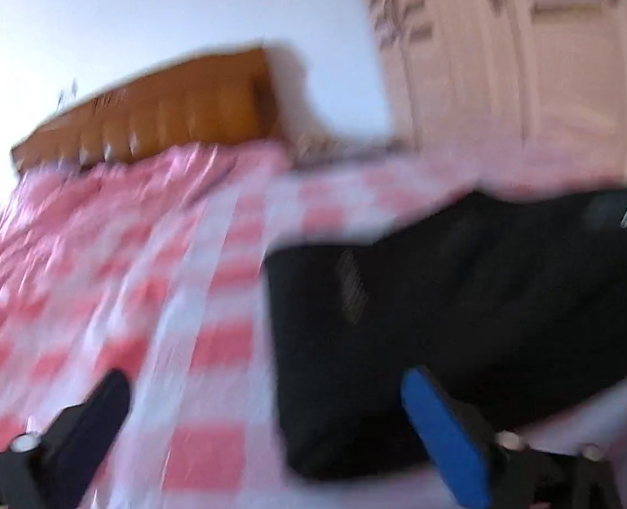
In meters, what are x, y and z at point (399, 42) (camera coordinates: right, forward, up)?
(0.429, 1.339, 0.984)

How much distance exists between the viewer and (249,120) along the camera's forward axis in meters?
1.61

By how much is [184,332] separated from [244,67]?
5.370 ft

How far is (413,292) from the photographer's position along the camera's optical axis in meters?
0.25

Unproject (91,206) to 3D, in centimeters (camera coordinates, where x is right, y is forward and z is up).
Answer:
(-82.6, 108.4, 19.8)

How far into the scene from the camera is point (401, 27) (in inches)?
49.30

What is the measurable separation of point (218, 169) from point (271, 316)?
3.744ft

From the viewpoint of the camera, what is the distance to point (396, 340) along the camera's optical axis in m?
0.20

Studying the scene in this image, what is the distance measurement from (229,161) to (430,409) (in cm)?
141.2

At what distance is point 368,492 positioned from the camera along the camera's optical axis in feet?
0.52

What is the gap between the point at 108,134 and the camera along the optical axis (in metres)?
1.56

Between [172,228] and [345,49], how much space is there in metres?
1.59

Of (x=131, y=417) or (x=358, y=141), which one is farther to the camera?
(x=358, y=141)

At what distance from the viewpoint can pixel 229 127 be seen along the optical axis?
161.1 cm

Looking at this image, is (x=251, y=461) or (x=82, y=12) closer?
(x=251, y=461)

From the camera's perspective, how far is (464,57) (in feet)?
2.99

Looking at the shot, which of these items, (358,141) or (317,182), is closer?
(317,182)

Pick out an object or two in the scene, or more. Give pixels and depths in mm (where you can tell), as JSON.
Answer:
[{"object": "pink checked bed", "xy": [182, 332], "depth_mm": 310}, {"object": "black pants", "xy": [437, 311]}]
